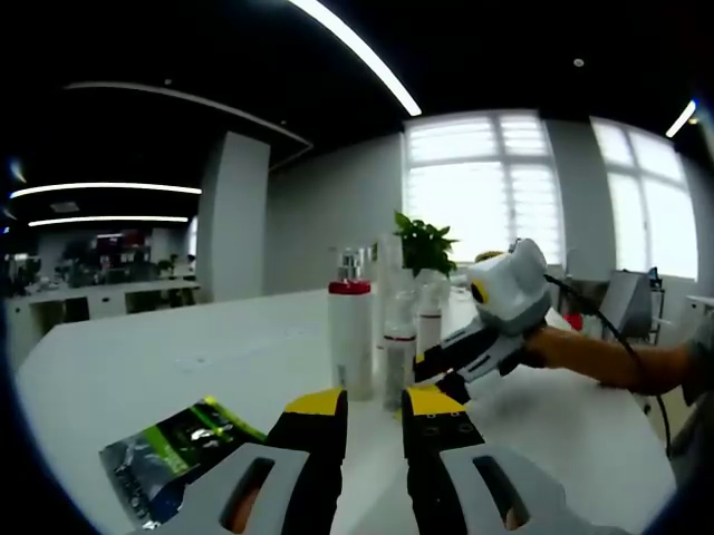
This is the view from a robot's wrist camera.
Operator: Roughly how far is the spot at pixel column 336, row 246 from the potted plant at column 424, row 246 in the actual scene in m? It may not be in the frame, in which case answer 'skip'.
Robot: Approx. 2.10 m
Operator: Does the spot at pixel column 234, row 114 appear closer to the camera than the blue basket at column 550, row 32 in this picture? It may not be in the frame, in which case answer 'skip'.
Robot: skip
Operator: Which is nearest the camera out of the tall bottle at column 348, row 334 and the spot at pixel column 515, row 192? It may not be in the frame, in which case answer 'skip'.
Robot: The tall bottle at column 348, row 334
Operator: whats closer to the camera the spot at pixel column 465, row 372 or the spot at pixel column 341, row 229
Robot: The spot at pixel column 465, row 372
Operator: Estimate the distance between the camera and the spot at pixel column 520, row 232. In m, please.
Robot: Approx. 1.90 m
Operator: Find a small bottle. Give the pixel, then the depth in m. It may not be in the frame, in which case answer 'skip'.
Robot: column 398, row 363, 0.22 m
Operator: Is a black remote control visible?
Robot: No
